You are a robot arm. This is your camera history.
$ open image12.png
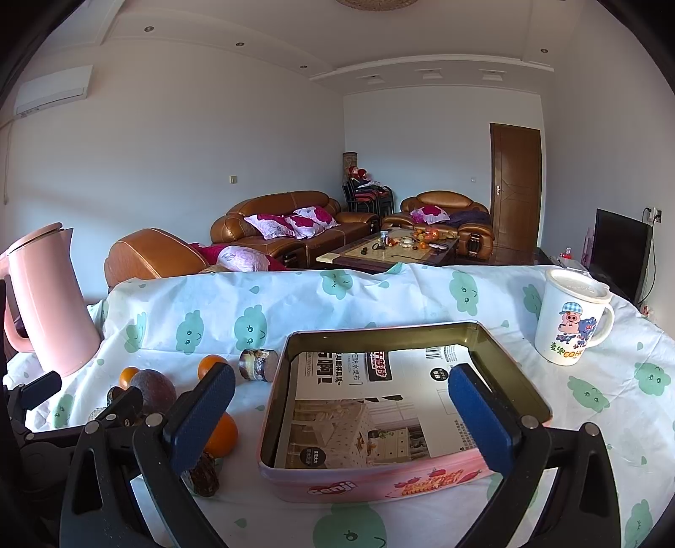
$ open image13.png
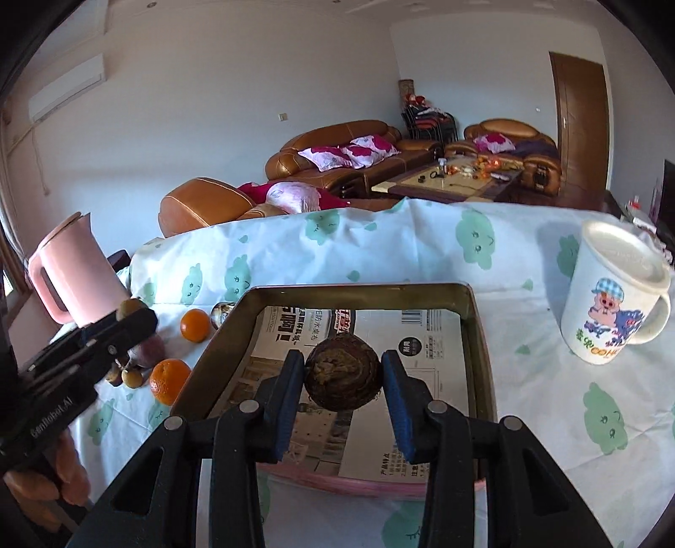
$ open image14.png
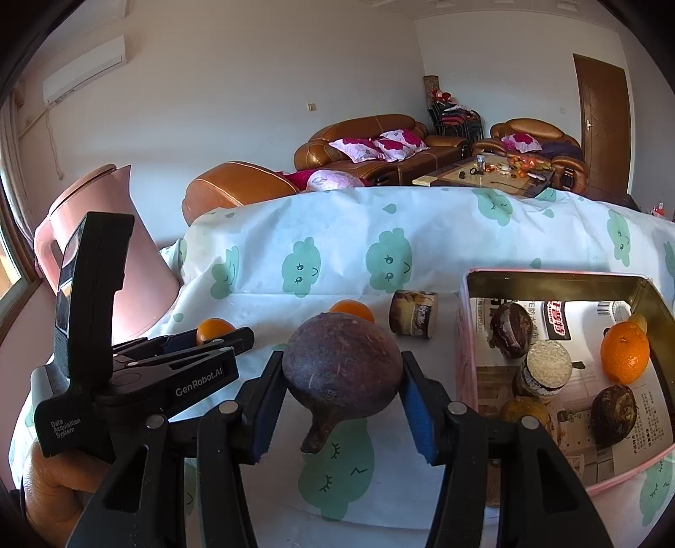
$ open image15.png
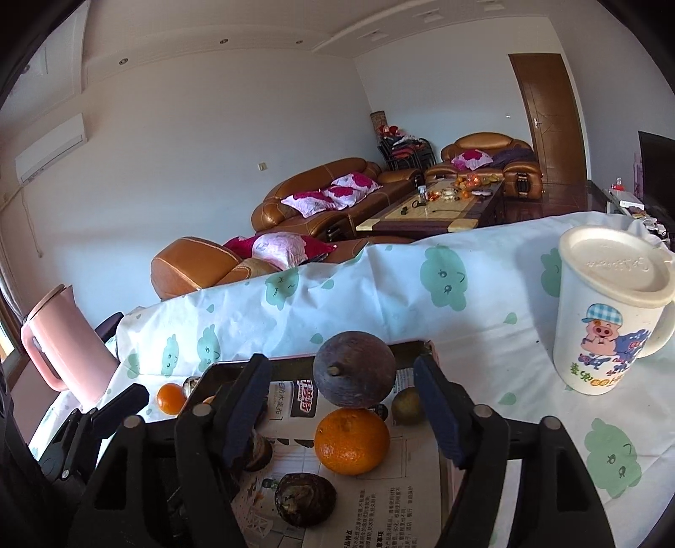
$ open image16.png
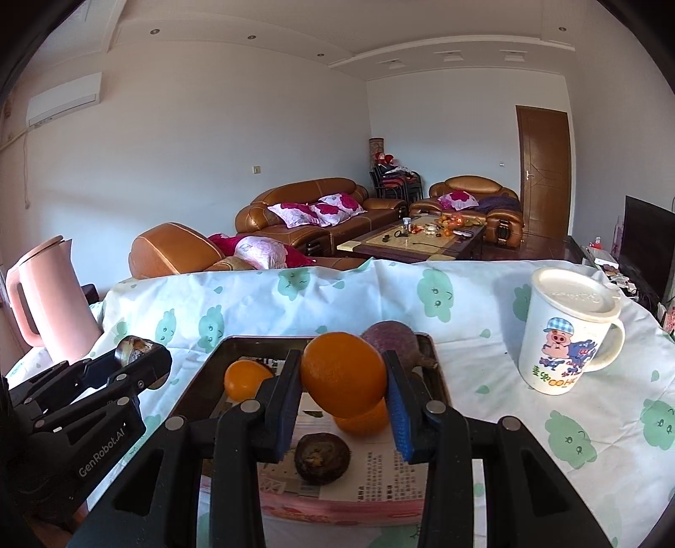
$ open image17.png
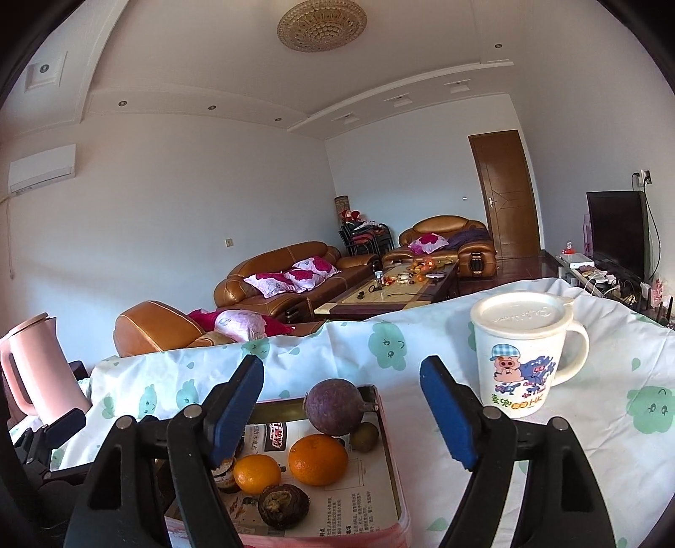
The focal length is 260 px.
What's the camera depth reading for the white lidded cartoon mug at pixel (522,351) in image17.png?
approx. 0.16 m
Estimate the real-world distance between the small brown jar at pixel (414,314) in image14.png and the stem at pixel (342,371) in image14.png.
approx. 0.10 m
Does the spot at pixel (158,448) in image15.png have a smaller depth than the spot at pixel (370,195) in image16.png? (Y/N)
Y
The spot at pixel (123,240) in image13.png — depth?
approx. 1.67 m
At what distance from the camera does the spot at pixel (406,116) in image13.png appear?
approx. 3.32 m
